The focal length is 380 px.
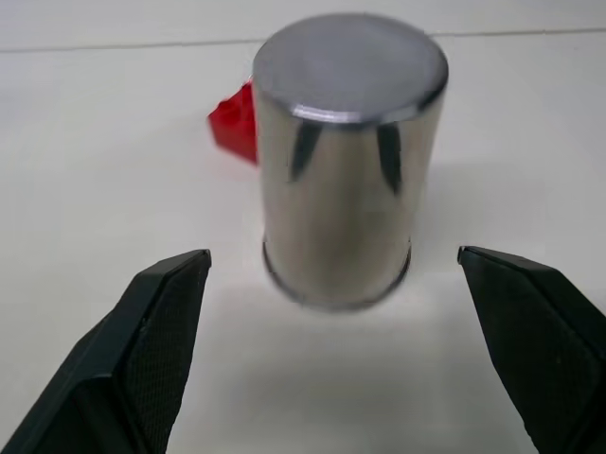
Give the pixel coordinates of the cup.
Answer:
(346, 156)

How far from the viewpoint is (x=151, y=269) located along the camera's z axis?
3.20 inches

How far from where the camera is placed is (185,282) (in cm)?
8.2

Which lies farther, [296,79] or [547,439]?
[296,79]

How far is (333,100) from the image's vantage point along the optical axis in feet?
0.289

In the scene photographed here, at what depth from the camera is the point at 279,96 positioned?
0.294ft

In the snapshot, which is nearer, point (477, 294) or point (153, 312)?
point (153, 312)

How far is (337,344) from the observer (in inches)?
4.96

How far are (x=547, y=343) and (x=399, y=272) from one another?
0.074m

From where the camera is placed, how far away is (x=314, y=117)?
8.6 centimetres

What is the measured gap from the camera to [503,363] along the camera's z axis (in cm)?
8.0

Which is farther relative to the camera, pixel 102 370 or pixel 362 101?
pixel 362 101

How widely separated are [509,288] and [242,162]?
145mm

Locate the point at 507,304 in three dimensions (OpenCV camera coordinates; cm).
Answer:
(4.5, 1.7, 8.0)

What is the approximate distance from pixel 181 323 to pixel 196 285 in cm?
1.4

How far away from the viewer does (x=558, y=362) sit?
0.064 m

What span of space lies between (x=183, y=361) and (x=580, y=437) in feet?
0.240

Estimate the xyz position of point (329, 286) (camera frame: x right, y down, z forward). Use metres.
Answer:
(0.011, 0.020, 0.128)
